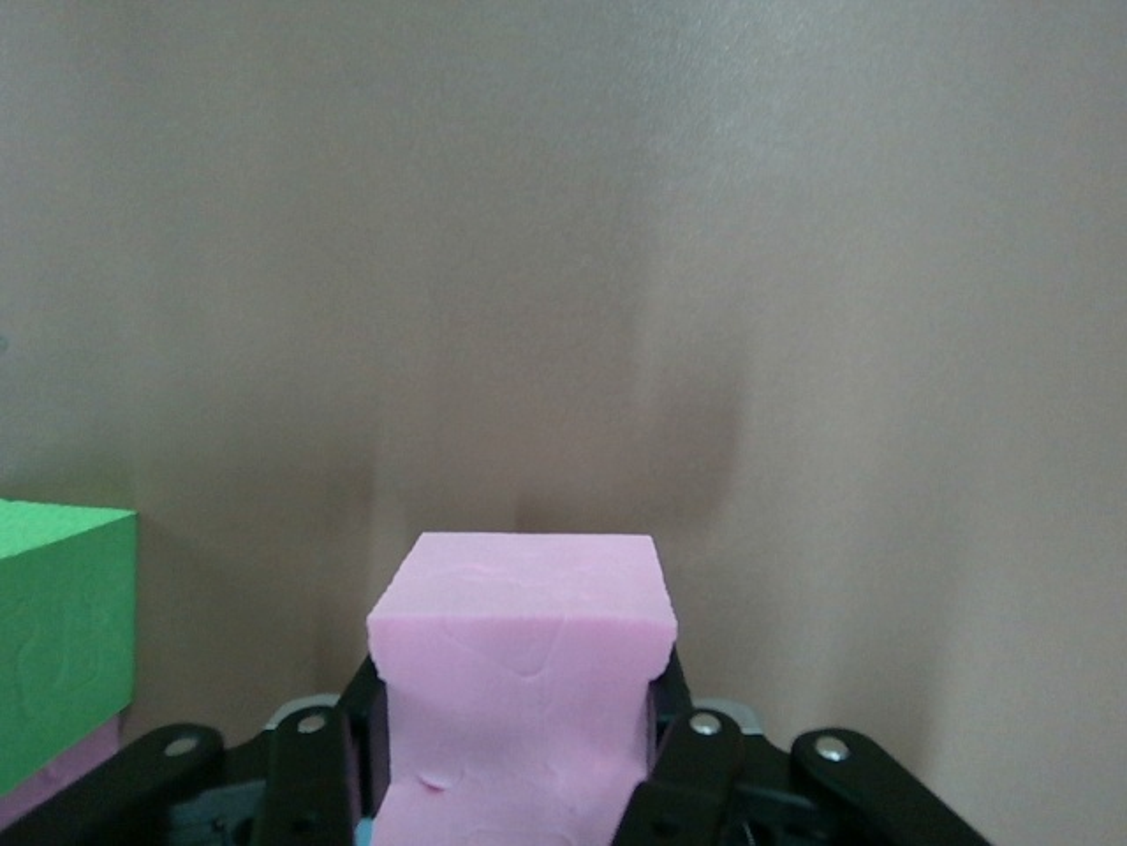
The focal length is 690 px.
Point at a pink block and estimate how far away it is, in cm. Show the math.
Position in the image: (518, 644)
Edges: (388, 690), (647, 690)
Size in the image = 647 - 388 = 259 px
True size ≈ 5.2 cm
Distance from the camera = focal length * true size / size in the image = 690 * 5.2 / 259 = 13.9 cm
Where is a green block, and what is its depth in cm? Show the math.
Position in the image: (67, 559)
Edges: (67, 506), (67, 746)
Size in the image = 746 - 506 = 240 px
True size ≈ 6.6 cm
Distance from the camera = focal length * true size / size in the image = 690 * 6.6 / 240 = 19.0 cm
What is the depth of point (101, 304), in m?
0.20
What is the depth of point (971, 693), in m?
0.20
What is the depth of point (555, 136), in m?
0.19
